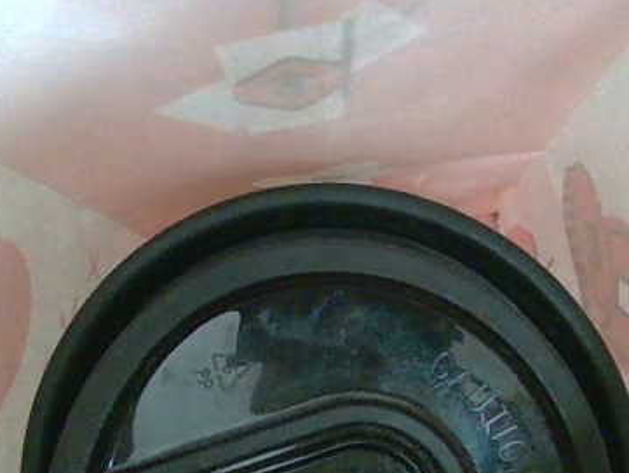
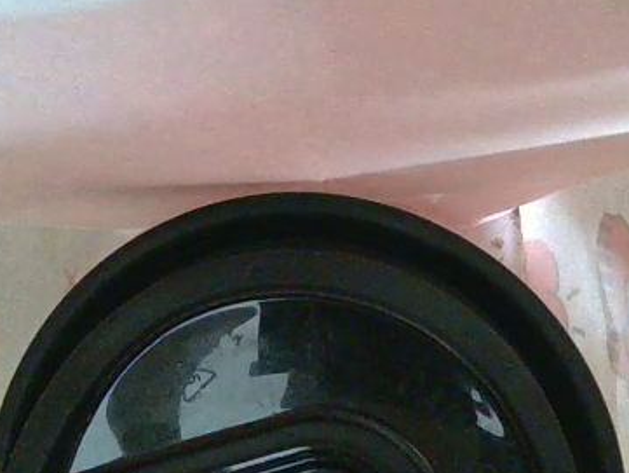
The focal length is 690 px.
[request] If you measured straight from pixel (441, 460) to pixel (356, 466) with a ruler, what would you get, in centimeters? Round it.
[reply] 1 centimeter.
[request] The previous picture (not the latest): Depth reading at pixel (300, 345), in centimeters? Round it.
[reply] 9 centimeters.
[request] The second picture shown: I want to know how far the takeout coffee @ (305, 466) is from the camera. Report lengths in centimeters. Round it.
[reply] 9 centimeters.
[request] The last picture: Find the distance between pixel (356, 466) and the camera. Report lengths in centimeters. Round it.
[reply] 9 centimeters.
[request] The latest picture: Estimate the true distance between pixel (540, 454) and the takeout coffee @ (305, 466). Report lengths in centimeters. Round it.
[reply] 3 centimeters.
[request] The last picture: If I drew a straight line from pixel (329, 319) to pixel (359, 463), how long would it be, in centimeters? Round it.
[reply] 2 centimeters.
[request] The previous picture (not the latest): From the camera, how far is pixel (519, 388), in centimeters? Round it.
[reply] 9 centimeters.
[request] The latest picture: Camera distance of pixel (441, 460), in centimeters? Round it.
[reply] 9 centimeters.
